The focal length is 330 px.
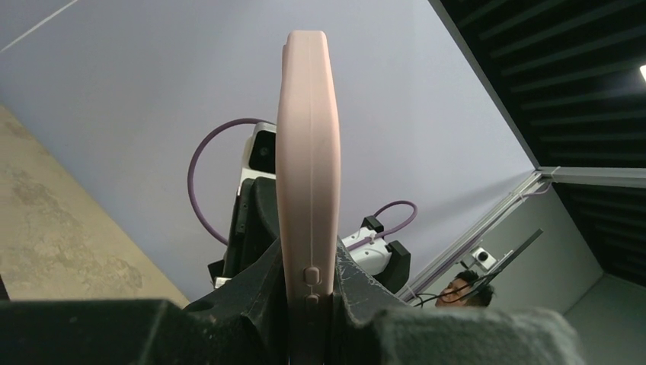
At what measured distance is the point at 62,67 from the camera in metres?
0.705

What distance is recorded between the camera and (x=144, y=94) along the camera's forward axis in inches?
28.91

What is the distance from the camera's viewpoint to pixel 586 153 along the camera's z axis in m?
2.486

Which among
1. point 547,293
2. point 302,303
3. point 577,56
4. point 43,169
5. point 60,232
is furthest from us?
point 547,293

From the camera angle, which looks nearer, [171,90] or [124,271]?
[124,271]

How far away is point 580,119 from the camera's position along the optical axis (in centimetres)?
228.9

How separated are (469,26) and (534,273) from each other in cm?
222.7

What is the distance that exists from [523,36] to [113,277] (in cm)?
259.8

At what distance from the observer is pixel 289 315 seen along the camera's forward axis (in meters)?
0.087

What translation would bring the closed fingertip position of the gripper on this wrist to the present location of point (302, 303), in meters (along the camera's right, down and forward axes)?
(0.001, 0.005, -0.065)

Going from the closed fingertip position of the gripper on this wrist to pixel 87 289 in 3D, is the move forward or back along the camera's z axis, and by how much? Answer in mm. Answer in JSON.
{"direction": "forward", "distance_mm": 357}

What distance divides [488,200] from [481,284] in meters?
0.241

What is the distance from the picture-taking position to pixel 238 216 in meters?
0.276

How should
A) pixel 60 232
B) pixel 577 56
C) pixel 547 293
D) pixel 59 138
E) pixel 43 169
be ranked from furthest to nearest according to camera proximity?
pixel 547 293, pixel 577 56, pixel 59 138, pixel 43 169, pixel 60 232

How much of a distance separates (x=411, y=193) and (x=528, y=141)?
97.19 inches

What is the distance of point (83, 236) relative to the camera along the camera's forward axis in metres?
0.585

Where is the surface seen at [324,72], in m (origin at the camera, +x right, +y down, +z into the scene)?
(-0.001, -0.027, 0.079)

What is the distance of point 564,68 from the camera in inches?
84.53

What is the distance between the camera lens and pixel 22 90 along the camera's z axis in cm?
69.5

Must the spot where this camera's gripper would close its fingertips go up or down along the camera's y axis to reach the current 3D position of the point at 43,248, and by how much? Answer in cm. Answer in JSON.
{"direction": "down", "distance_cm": 6.9}

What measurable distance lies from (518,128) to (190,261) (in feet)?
9.364

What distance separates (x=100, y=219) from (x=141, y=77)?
0.324 metres

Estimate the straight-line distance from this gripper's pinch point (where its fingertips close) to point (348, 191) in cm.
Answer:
68.6

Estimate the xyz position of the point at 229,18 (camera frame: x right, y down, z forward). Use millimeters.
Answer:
(-227, -387, 751)

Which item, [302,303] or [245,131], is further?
[245,131]

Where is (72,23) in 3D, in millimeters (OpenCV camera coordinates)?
(-554, -353, 703)

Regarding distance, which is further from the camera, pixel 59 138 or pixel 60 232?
pixel 59 138
